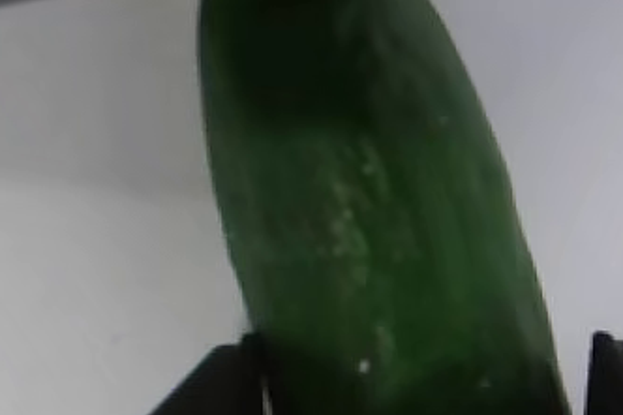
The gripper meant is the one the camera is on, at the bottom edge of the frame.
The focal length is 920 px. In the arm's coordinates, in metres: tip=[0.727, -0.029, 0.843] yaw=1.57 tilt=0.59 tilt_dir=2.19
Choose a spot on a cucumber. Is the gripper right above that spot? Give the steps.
Cucumber: at (370, 295)
Going straight down, the gripper lands at: (421, 395)
Error right in the picture ~ -0.013 m
Error up in the picture ~ 0.017 m
Picture right, in the arm's axes = (cos(yaw), sin(yaw)) = (cos(1.57), sin(1.57)) = (0.001, 1.000)
Picture up, in the arm's axes = (-sin(yaw), cos(yaw)) = (-1.000, 0.001)
Move = error right * picture right + error up * picture up = -0.013 * (0.001, 1.000) + 0.017 * (-1.000, 0.001) = (-0.017, -0.013) m
New position = tip + move = (0.727, -0.029) + (-0.017, -0.013) = (0.710, -0.042) m
Length of the move = sqrt((-0.017)**2 + (-0.013)**2) = 0.021 m
Lined up (within 0.02 m)? 0.021 >= 0.02, so no
